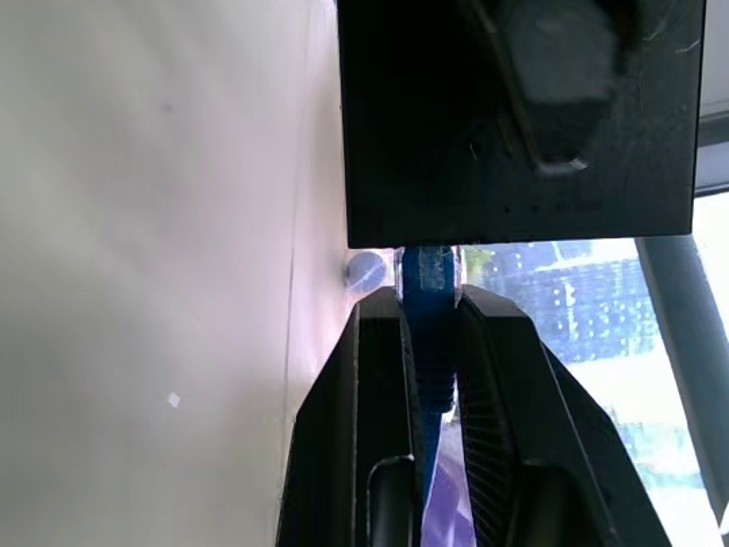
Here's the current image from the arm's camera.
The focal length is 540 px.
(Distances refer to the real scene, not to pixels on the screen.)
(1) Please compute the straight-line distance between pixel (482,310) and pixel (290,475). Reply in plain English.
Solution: Pixel (290,475) lies at a distance from pixel (482,310) of about 38 millimetres.
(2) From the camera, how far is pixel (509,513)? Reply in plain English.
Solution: The image puts pixel (509,513) at a depth of 63 millimetres.
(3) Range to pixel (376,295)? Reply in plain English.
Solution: The distance between the lens and pixel (376,295) is 94 millimetres.
